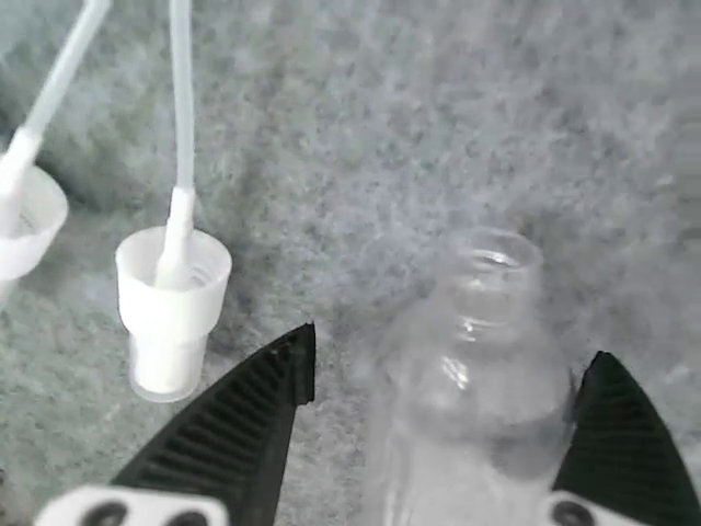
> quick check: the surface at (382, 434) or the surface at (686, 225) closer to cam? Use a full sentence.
The surface at (382, 434) and the surface at (686, 225) differ in depth, and the closer of them is the surface at (686, 225).
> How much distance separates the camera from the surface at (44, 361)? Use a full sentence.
The estimated depth of the surface at (44, 361) from the camera is 147 millimetres.
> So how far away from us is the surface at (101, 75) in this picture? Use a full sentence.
The distance from the camera to the surface at (101, 75) comes out to 106 millimetres.
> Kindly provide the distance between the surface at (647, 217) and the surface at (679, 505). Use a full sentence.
The distance from the surface at (647, 217) to the surface at (679, 505) is 60 millimetres.
